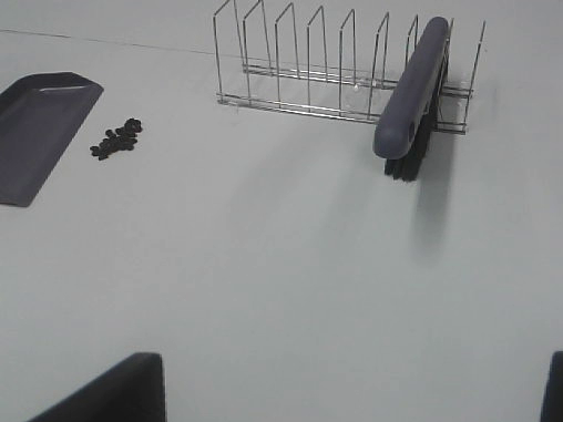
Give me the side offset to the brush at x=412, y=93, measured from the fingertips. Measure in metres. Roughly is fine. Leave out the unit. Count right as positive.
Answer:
0.05
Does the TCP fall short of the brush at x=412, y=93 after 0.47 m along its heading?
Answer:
No.
